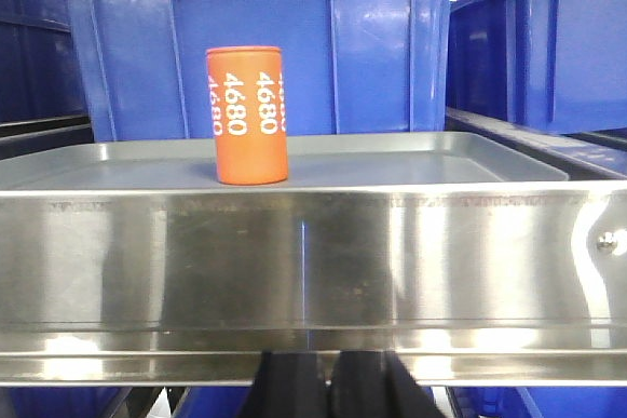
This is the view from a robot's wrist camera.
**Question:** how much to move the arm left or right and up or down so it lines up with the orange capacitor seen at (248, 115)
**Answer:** left 4.3 cm, up 2.5 cm

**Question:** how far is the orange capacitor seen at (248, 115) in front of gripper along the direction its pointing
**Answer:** 22.9 cm

